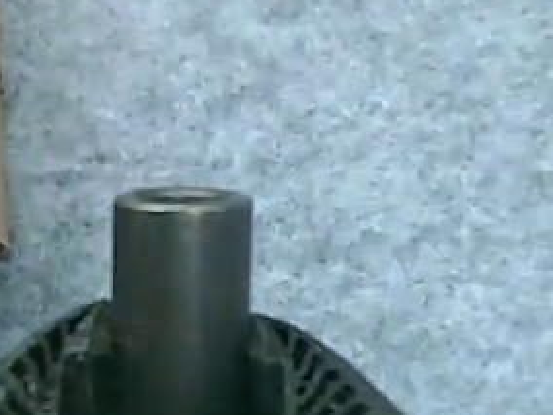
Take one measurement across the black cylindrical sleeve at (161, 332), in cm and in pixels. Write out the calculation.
Actual size ≈ 1.8 cm
Edges: (108, 332), (250, 334)
Size in the image = √((250 - 108)² + (334 - 332)²) = 142 px
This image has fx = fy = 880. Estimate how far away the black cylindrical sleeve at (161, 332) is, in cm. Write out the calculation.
Depth = focal length × actual size / size in the image = 880 × 1.8 / 142 = 11.2 cm
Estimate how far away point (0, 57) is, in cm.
19.5
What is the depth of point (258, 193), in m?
0.174
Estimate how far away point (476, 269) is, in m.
0.162
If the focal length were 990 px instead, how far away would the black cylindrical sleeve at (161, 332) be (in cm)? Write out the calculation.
Depth = focal length × actual size / size in the image = 990 × 1.8 / 142 = 12.5 cm
